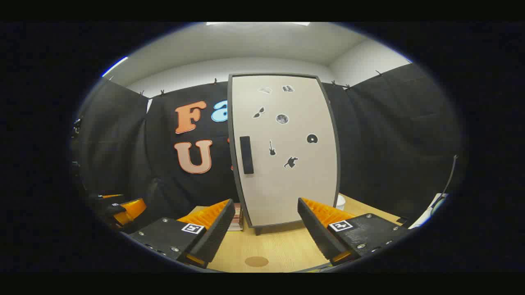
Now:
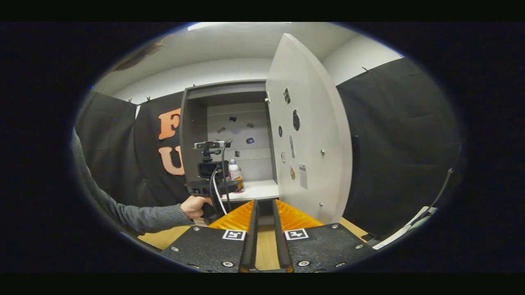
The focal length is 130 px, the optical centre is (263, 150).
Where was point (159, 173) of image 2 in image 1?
[173, 172]
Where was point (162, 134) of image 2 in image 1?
[180, 128]
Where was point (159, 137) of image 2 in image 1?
[176, 131]
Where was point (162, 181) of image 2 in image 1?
[175, 181]
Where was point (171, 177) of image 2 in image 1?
[188, 176]
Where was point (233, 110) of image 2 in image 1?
hidden
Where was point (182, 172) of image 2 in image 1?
[202, 170]
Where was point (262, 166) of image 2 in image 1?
hidden
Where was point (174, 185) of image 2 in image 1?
[191, 185]
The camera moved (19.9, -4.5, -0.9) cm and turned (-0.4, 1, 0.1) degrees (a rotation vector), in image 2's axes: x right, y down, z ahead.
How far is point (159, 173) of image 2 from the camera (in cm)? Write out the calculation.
Same point in image 1: (173, 172)
Lens distortion: too large to triangulate
Estimated depth ≈ 88.2 cm
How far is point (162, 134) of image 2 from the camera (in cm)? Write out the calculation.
Same point in image 1: (180, 128)
Lens distortion: too large to triangulate
Estimated depth ≈ 91.3 cm
